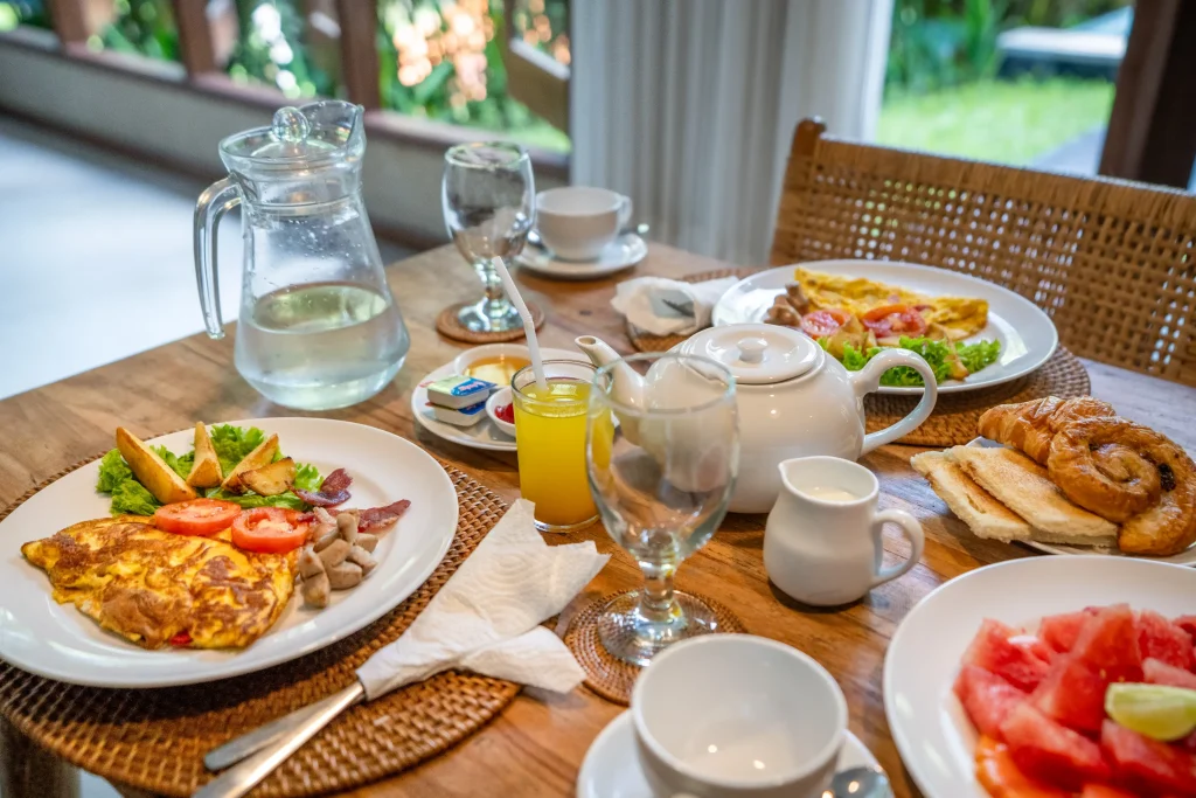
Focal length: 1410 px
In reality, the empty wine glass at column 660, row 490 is 76 mm wide.
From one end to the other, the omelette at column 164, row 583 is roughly 154 mm.
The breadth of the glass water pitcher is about 135 mm.
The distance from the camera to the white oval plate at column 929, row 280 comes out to 1226 mm.
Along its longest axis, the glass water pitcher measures 222 mm.
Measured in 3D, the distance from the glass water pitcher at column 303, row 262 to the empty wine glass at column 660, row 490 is 393 mm.
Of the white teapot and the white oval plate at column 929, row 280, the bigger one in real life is the white oval plate.
